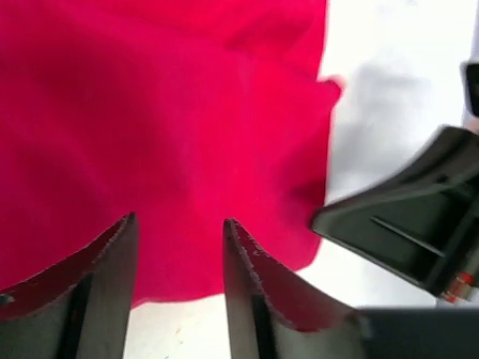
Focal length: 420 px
Work out how far the gripper fingertips are from the red cloth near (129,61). (in mm)
Answer: The separation between the fingertips and the red cloth measures 98 mm.
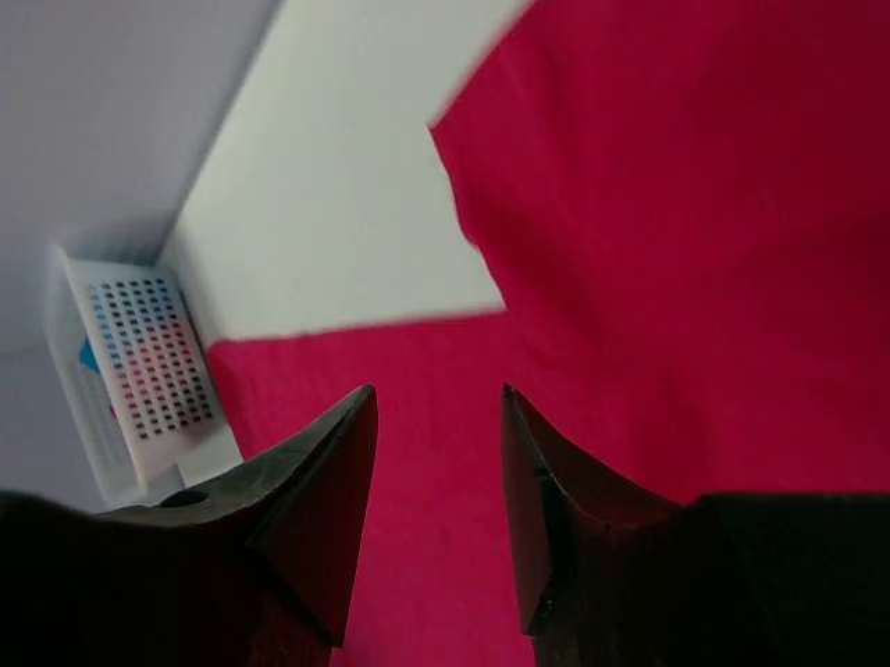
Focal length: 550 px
Work out how far the gripper fingertips are from the red cloth near (669,167). (in mm)
Answer: The separation between the fingertips and the red cloth near (669,167) measures 112 mm.
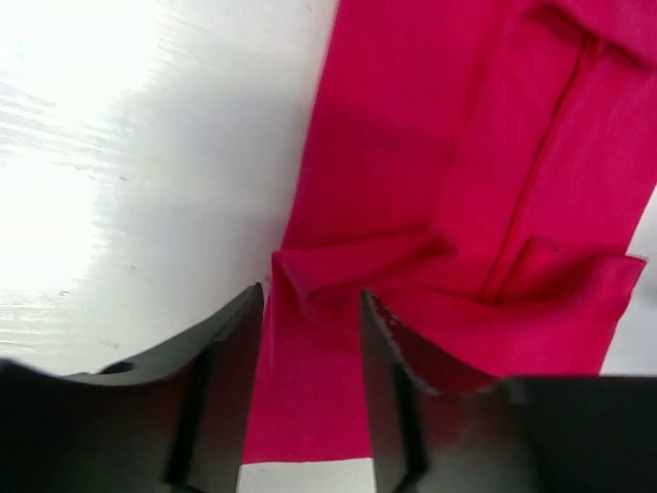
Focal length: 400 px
Work out how far the gripper fingertips are from the red cloth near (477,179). (in mm)
Answer: The separation between the fingertips and the red cloth measures 126 mm.
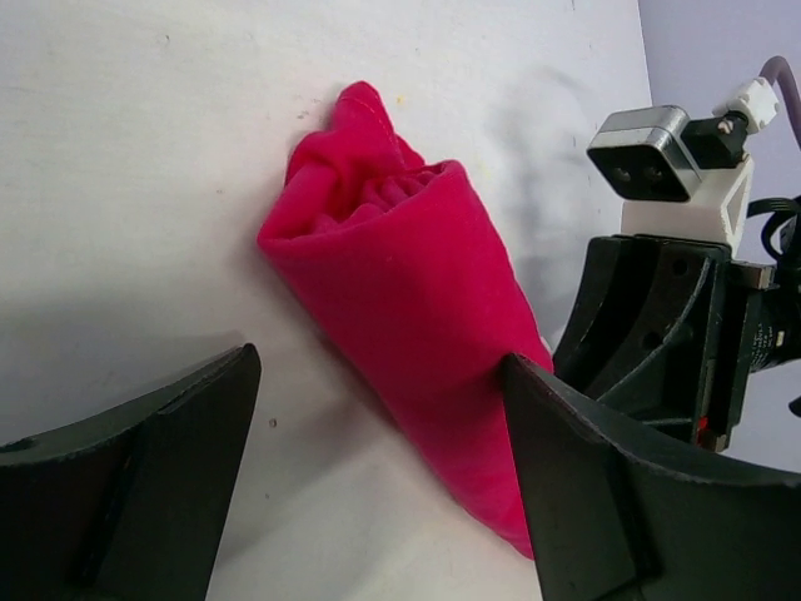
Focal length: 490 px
Work out how far the gripper fingertips are from the cloth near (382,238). (in mm)
Answer: The separation between the fingertips and the cloth measures 39 mm.
